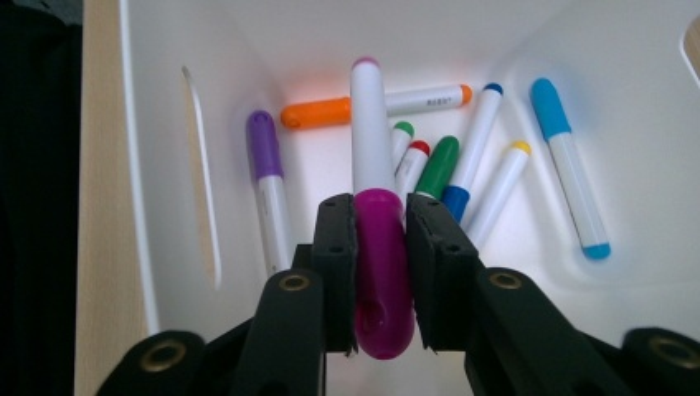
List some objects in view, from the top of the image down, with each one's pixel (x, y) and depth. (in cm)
white plastic bin: [195, 71]; 14.5 cm
light blue marker: [545, 99]; 25.7 cm
orange marker: [335, 111]; 23.4 cm
green marker: [403, 132]; 23.6 cm
green marker: [439, 167]; 23.0 cm
light blue marker: [456, 197]; 22.8 cm
yellow marker: [492, 202]; 24.0 cm
purple marker: [278, 243]; 20.6 cm

